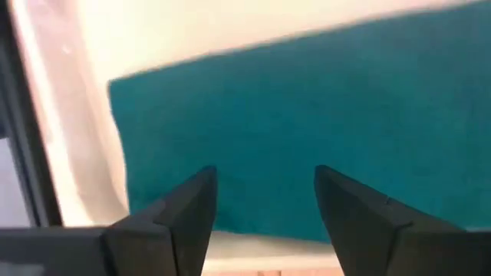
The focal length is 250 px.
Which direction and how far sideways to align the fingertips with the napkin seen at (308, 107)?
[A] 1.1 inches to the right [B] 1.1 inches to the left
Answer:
[A] 1.1 inches to the right
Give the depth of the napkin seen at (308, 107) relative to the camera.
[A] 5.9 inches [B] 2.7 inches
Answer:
[A] 5.9 inches
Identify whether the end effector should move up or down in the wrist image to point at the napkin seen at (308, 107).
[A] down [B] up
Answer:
[B] up
